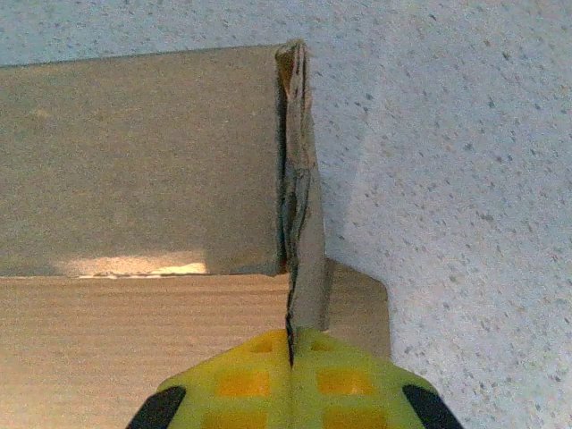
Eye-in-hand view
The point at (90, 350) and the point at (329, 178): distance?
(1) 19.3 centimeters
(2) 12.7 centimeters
(1) 19.3 centimeters
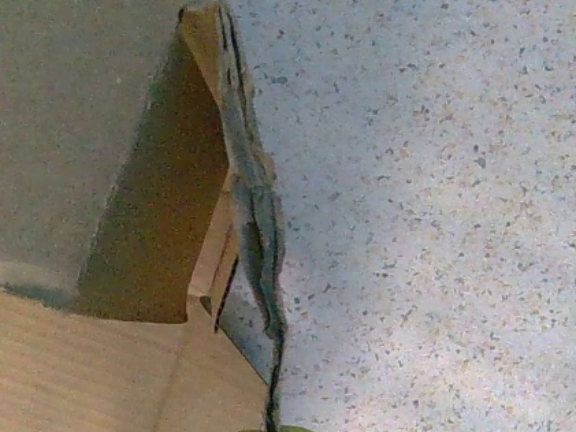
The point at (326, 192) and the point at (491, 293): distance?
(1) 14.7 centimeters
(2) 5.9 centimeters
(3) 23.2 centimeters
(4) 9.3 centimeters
(4) 9.3 centimeters
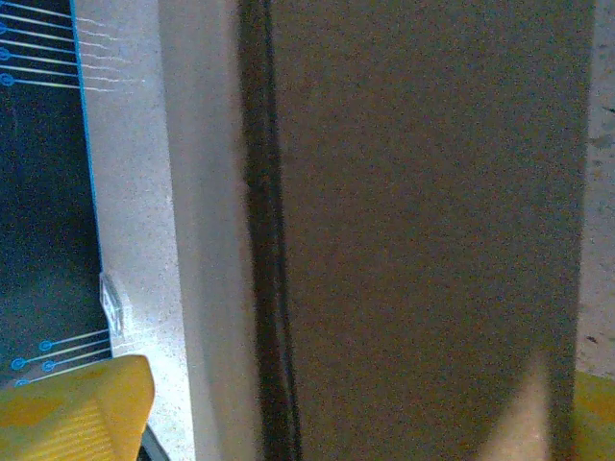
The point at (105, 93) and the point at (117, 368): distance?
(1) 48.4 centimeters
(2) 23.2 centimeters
(1) 48.4 centimeters
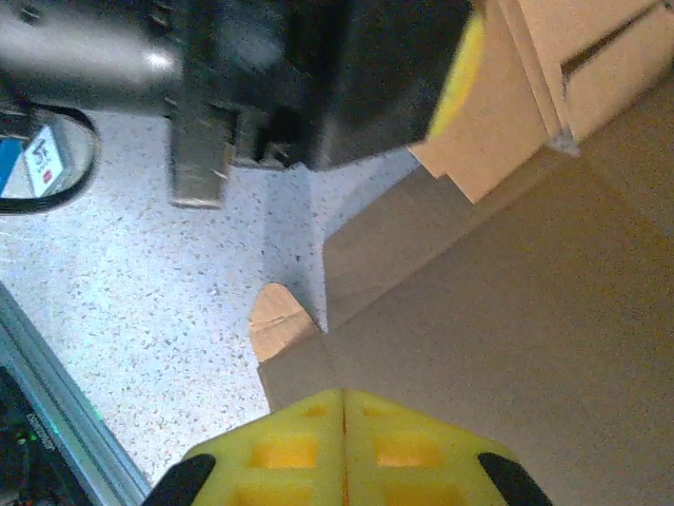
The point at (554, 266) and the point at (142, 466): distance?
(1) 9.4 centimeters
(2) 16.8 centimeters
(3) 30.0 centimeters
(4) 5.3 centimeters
(3) 30.0 centimeters
